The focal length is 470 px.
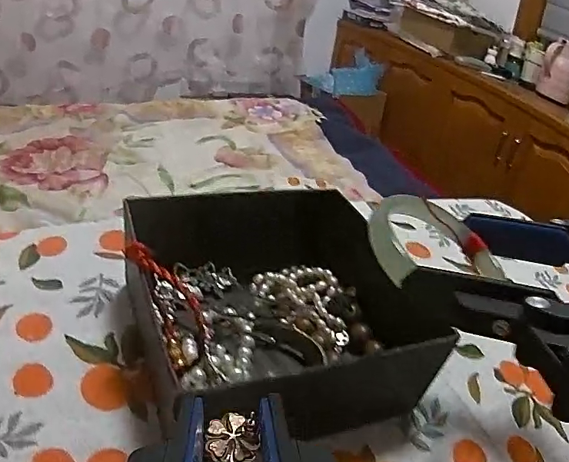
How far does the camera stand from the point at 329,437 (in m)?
0.205

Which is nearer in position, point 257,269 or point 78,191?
point 257,269

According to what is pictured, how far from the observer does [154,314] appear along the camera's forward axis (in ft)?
0.567

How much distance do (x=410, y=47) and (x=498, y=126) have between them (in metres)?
0.549

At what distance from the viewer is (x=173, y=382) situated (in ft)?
0.486

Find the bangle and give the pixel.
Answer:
(380, 245)

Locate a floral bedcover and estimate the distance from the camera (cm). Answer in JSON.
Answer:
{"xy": [49, 161], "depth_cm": 97.3}

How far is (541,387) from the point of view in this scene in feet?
0.856

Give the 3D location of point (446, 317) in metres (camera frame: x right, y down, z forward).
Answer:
(0.055, 0.027, 0.150)

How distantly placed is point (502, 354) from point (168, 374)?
22.4 centimetres

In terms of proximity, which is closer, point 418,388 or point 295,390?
point 295,390

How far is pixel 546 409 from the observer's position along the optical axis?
245 millimetres

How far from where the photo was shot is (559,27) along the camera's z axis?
162.0 cm

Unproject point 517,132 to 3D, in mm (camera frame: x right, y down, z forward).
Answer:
(773, -341, 1412)

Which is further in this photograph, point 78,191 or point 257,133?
point 257,133

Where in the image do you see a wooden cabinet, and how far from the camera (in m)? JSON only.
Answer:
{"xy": [503, 137], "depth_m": 1.465}

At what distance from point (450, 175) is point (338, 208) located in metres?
1.545

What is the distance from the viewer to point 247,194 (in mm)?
264

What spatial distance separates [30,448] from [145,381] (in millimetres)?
65

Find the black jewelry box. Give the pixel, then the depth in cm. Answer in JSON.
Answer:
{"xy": [387, 376], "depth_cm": 19.0}

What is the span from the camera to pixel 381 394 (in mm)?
199
